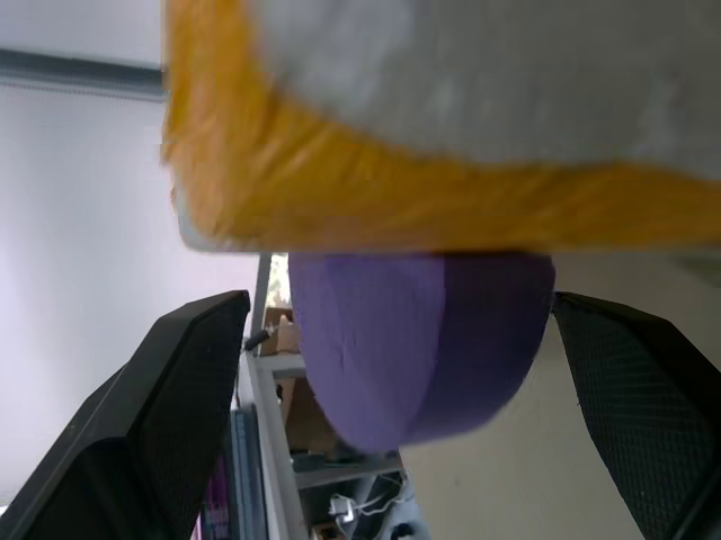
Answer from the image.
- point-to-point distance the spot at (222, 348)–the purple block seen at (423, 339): 3.8cm
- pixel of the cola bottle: no cola bottle in view
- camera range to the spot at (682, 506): 6.2cm
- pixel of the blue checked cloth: no blue checked cloth visible
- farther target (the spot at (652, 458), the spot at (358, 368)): the spot at (358, 368)
